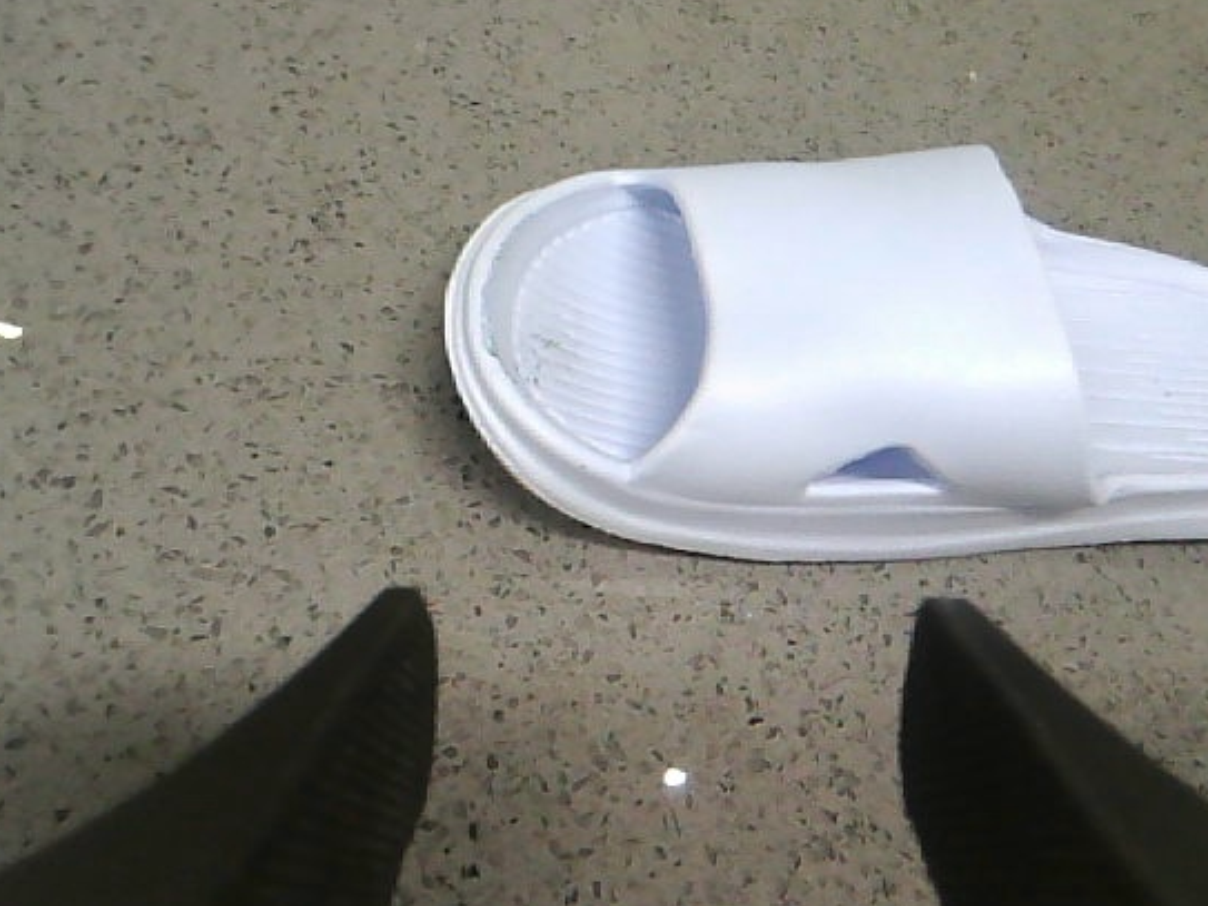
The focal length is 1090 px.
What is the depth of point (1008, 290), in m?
0.234
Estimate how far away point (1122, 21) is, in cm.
42.4
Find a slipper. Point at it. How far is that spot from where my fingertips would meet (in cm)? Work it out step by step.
Where the fingertips would meet: at (678, 670), depth ~ 11.6 cm
Slipper: at (773, 359), depth ~ 21.5 cm
Forward = object depth - fingertip depth = 21.5 - 11.6 = 9.9 cm
Right of the fingertips ~ 1.8 cm
Down from the fingertips ~ -3.3 cm
Distance = sqrt(forward**2 + right**2 + down**2) = sqrt(9.9**2 + 1.8**2 + (-3.3)**2) = 10.6 cm
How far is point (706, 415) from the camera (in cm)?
20.9
